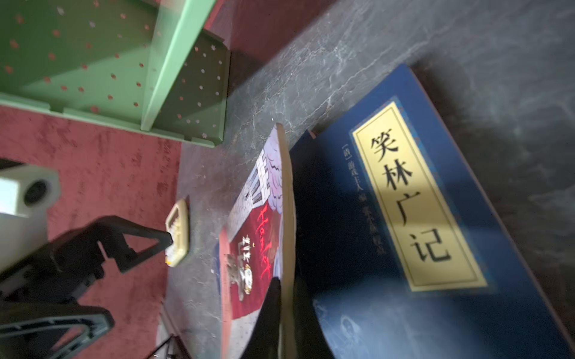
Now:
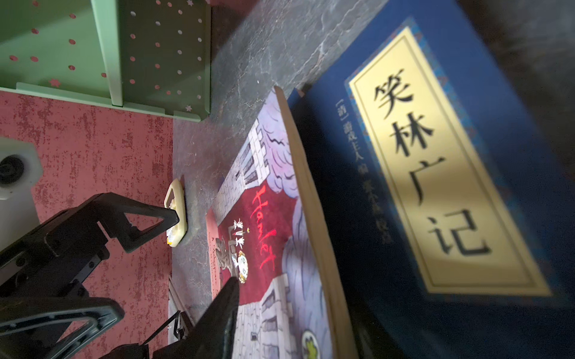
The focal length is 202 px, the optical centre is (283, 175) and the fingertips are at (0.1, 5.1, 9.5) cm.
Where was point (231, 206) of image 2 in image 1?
[241, 224]
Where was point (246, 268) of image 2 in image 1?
[251, 279]
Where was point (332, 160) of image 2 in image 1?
[338, 189]
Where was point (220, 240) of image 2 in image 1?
[231, 256]
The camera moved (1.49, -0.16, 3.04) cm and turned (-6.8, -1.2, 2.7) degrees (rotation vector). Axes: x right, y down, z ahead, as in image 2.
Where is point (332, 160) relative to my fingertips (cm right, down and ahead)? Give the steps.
Match in image 1: (338, 189)
Lens distortion: small
With the camera's turn undone = (338, 189) rotated by (6.8, 1.2, -2.7) degrees = (343, 162)
Disparity in x = 343 - 332 = 11 px
Pixels from centre = 343 - 283 = 60 px
Depth = (focal length * move right - pixels from centre * move ahead) / disparity = (202 * 1.49 - 60 * 3.04) / 11 = (300.98 - 182.4) / 11 = 118.58 / 11 = 10.8 cm
Right of the camera = (x - centre x) * depth / focal length = (332 - 283) * 10.8 / 202 = 2.6 cm
Down from the camera = (y - centre y) * depth / focal length = (160 - 175) * 10.8 / 202 = -0.8 cm
Offset = (right, down, depth) - fingertips = (2.6, -0.8, 10.8) - (0.1, 5.1, 9.5) = (2.5, -5.9, 1.3) cm
Would the fingertips close on that exact spot? no
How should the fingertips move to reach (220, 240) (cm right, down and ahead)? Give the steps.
Match in image 1: (231, 256)
Lens distortion: small
With the camera's turn undone = (231, 256) rotated by (6.8, 1.2, -2.7) degrees = (241, 231)
Disparity in x = 241 - 220 = 21 px
Pixels from centre = 241 - 283 = -42 px
Depth = (focal length * move right - pixels from centre * move ahead) / disparity = (202 * 1.49 - (-42) * 3.04) / 21 = (300.98 - (-127.68)) / 21 = 428.66 / 21 = 20.4 cm
Right of the camera ~ -6.4 cm
Down from the camera ~ 6.1 cm
Offset = (right, down, depth) - fingertips = (-6.4, 6.1, 20.4) - (0.1, 5.1, 9.5) = (-6.5, 1.0, 10.9) cm
Would the fingertips close on that exact spot? no
